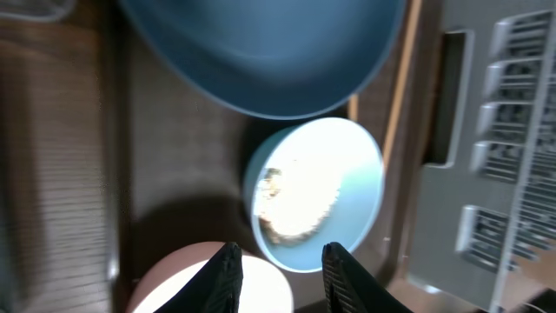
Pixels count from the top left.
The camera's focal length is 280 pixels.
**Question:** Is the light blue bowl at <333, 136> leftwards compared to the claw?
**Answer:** Nope

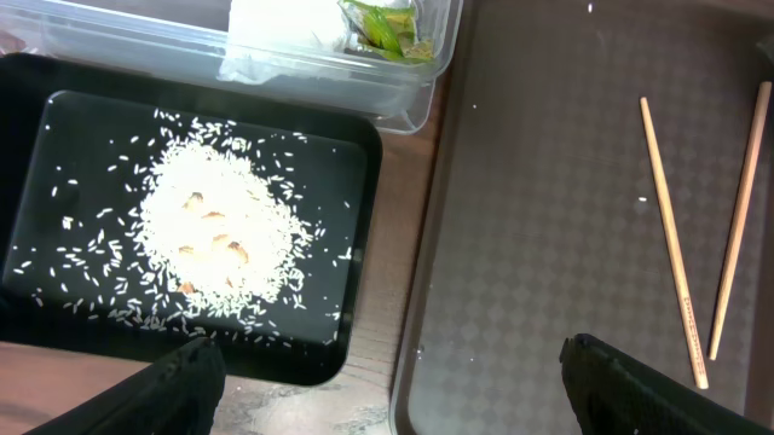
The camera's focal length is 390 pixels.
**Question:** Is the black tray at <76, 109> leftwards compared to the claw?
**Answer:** Yep

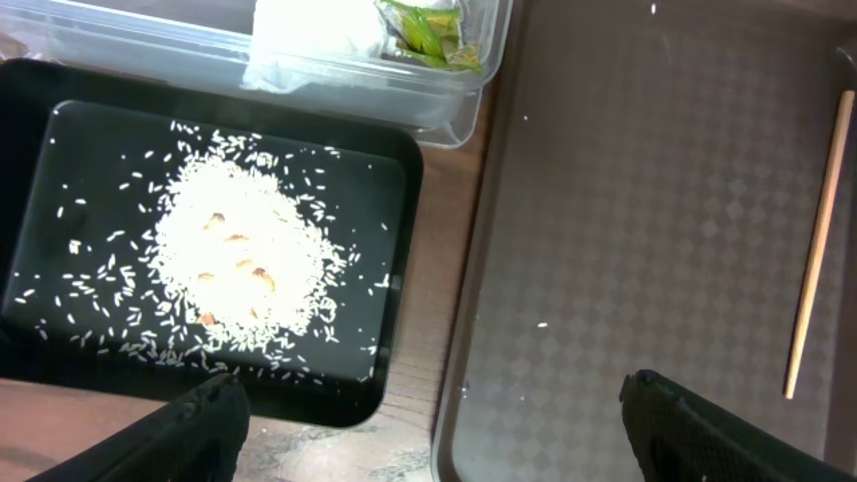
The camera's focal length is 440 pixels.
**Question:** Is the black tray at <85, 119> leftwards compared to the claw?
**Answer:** Yep

